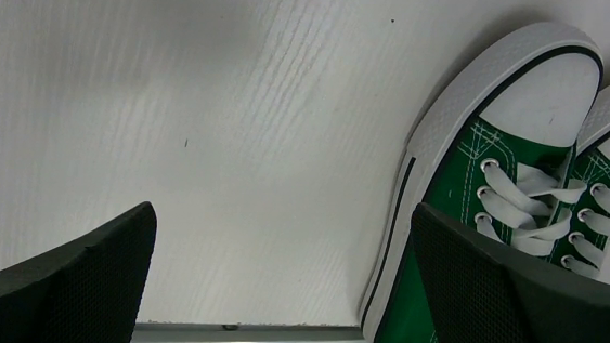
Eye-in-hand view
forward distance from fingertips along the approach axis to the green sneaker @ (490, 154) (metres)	0.064
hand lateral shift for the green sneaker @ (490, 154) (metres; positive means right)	0.108
